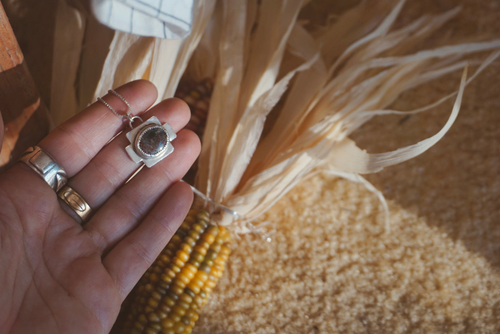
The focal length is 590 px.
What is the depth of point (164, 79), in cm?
32.6
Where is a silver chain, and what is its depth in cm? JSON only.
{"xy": [116, 113], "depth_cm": 29.1}
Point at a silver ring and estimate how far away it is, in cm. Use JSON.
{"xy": [45, 167], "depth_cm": 27.2}
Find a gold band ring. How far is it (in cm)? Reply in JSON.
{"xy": [75, 203], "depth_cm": 27.9}
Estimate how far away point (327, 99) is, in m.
0.338
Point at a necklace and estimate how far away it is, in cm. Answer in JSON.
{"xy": [145, 136], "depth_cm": 28.4}
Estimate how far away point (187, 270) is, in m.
0.302
